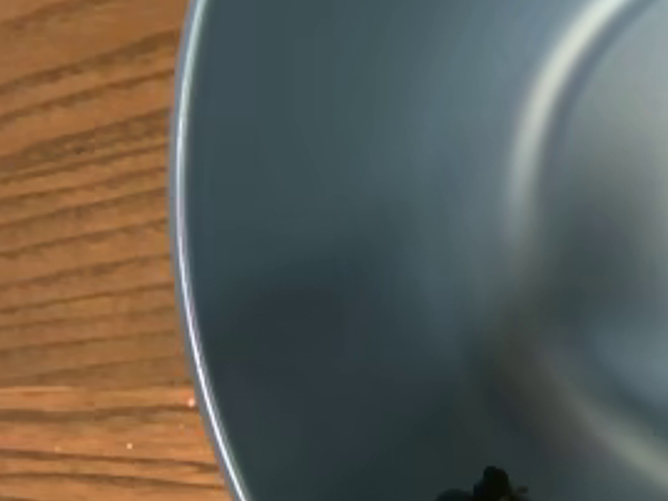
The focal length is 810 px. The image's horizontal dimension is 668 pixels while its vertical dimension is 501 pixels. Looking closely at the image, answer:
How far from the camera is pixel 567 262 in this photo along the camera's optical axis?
0.517ft

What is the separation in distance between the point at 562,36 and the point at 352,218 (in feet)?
0.188

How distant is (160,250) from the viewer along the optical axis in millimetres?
208

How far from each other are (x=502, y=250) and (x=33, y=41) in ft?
0.437

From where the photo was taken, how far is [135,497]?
0.211 m

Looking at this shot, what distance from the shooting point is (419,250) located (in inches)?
5.64

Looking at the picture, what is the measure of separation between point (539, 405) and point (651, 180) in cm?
5.0

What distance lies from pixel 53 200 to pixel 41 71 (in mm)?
32

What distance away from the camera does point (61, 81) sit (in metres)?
0.216

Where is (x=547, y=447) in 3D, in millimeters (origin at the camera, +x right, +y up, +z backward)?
(40, -37, -149)

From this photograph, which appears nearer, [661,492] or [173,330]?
[661,492]

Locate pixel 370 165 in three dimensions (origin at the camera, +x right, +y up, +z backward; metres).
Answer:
(0.006, 0.014, -0.133)

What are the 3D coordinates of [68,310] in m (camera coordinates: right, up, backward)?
(-0.063, -0.015, -0.215)

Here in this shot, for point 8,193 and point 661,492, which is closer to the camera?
point 661,492

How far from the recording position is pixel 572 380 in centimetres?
15.4

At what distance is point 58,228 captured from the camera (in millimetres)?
216

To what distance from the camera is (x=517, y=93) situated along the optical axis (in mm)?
151

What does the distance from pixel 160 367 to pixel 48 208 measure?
49 millimetres

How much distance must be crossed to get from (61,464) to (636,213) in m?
0.153

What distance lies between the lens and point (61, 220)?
21.6 centimetres
